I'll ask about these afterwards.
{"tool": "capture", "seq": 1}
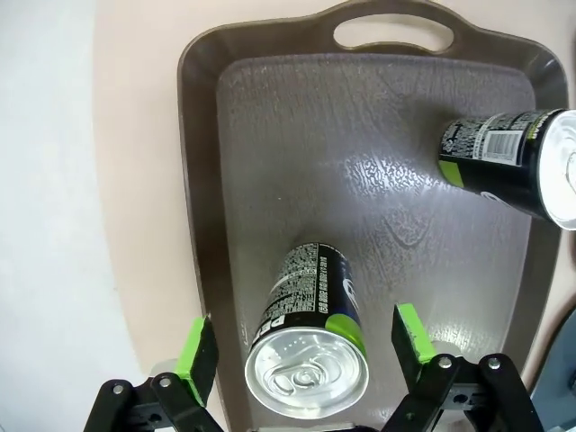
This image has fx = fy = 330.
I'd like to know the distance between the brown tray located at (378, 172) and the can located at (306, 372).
distance from the brown tray located at (378, 172) to the can located at (306, 372) is roughly 14.6 centimeters
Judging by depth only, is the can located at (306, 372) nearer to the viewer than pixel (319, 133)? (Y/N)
Y.
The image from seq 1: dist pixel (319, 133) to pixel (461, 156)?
The segment joining pixel (319, 133) and pixel (461, 156) has a length of 9.5 centimeters.
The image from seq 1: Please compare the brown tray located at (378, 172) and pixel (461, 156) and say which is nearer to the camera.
Of the brown tray located at (378, 172) and pixel (461, 156), the shallower in depth is pixel (461, 156).
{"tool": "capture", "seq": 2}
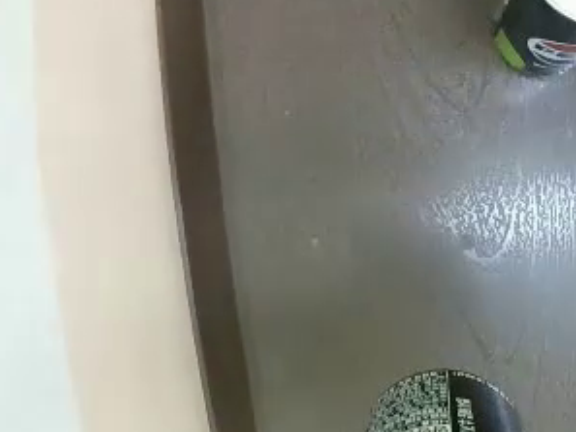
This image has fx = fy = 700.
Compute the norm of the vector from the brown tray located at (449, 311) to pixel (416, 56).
The distance separating the brown tray located at (449, 311) and pixel (416, 56) is roughly 13.6 centimeters.
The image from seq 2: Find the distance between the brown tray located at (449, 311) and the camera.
Relative to the camera, the brown tray located at (449, 311) sits at a depth of 36.2 centimeters.
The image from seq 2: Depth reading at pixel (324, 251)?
Pixel (324, 251) sits 37.3 centimeters from the camera.
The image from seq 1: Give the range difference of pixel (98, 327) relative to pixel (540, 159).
Subtracting the depth of pixel (540, 159) from that of pixel (98, 327) gives 18.1 centimeters.
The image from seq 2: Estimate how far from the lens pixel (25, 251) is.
The camera is separated from pixel (25, 251) by 40.9 centimeters.
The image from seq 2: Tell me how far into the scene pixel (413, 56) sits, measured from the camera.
The distance from the camera to pixel (413, 56) is 35.9 centimeters.
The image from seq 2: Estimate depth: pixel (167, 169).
The camera's distance to pixel (167, 169) comes out to 38.8 centimeters.
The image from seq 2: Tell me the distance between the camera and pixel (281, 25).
In camera coordinates, pixel (281, 25) has a depth of 37.1 centimeters.
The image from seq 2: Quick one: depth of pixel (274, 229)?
The camera is separated from pixel (274, 229) by 37.7 centimeters.
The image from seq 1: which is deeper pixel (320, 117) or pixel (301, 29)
Between pixel (320, 117) and pixel (301, 29), the greater distance from the camera belongs to pixel (320, 117).
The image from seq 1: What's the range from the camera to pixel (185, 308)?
The camera's distance to pixel (185, 308) comes out to 26.1 centimeters.
